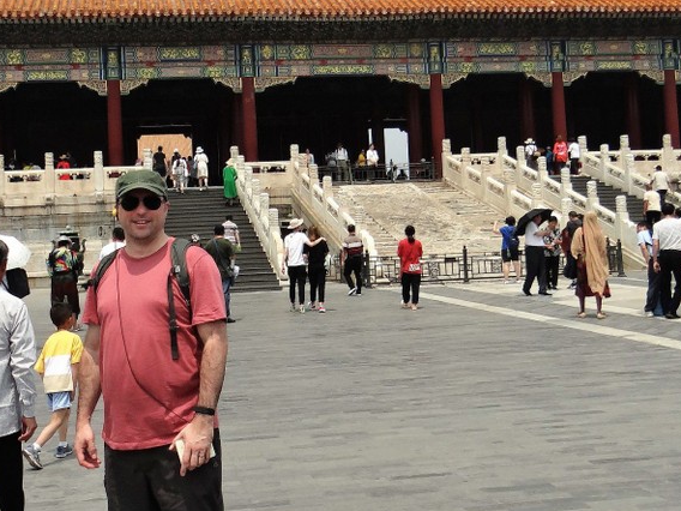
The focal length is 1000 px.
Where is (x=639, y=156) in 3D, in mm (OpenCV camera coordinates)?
(7793, -2600, 26462)

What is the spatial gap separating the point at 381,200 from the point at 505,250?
5.91 m

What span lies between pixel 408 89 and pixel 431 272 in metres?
11.5

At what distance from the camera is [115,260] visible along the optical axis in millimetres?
3570

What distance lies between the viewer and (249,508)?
17.0ft

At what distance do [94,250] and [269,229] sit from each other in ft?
15.3

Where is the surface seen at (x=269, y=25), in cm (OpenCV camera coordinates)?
(-197, -635, 2718)

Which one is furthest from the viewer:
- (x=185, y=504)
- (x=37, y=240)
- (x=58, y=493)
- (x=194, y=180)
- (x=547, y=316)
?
(x=194, y=180)

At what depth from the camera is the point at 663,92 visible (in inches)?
1230

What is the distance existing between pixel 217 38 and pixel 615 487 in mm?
23594

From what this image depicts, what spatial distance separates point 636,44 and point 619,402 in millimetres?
24590

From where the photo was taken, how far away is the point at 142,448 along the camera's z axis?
3.39 meters

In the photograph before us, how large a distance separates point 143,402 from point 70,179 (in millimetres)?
21743

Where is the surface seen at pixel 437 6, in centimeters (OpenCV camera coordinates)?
(265, -682, 2715)

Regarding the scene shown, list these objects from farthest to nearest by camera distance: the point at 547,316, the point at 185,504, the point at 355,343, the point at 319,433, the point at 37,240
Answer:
the point at 37,240 → the point at 547,316 → the point at 355,343 → the point at 319,433 → the point at 185,504

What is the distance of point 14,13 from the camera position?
2457 centimetres

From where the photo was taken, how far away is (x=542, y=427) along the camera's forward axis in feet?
22.2

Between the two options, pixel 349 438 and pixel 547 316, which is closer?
pixel 349 438

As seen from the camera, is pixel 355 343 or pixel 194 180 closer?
pixel 355 343

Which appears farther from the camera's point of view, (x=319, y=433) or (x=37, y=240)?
(x=37, y=240)

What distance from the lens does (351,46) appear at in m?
28.3

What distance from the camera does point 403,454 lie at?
20.3 ft

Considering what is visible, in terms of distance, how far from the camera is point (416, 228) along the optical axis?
2278 centimetres
